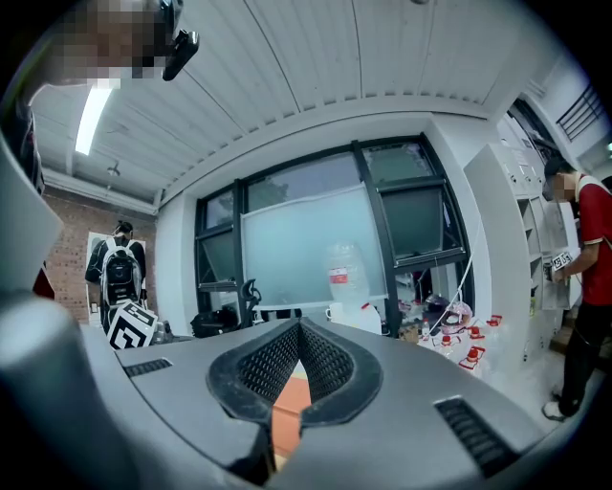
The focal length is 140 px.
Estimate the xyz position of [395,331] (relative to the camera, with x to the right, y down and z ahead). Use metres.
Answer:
(0.844, 0.788, 1.102)

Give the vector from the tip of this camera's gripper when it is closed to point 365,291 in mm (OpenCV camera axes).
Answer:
(394, 229, 746)

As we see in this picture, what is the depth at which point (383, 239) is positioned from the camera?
4.131ft

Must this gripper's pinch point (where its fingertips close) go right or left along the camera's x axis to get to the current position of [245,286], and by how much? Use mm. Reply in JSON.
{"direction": "left", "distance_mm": 479}

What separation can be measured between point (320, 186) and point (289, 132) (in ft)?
2.313

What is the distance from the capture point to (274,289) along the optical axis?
5.236ft

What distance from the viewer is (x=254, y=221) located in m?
1.761

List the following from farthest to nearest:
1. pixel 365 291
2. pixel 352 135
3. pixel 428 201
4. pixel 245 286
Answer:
1. pixel 352 135
2. pixel 428 201
3. pixel 245 286
4. pixel 365 291

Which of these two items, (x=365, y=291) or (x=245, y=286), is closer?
(x=365, y=291)

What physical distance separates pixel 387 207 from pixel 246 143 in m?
1.788

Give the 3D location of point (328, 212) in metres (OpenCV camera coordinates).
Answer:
(0.260, -0.364, 1.528)

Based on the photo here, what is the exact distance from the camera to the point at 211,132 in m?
1.277

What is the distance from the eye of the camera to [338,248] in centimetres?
90.1

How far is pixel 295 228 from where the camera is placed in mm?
1608

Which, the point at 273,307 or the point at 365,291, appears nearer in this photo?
the point at 365,291

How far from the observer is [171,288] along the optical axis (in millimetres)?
1668

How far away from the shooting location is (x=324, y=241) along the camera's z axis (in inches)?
59.40

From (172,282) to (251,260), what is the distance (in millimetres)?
1342

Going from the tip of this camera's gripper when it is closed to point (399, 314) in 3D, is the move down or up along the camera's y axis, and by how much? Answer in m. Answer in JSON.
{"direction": "down", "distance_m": 0.575}

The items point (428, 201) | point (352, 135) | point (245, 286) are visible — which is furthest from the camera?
point (352, 135)

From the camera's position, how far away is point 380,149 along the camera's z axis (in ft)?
4.745

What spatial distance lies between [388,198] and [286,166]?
50.30 inches

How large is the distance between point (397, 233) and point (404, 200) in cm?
36.8

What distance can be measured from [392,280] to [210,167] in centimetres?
254.2

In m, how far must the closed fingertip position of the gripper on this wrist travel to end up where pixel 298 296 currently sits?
1.495

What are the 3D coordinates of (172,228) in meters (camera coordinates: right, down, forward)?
(-2.104, -0.295, 1.837)

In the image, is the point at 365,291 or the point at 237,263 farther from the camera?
the point at 237,263
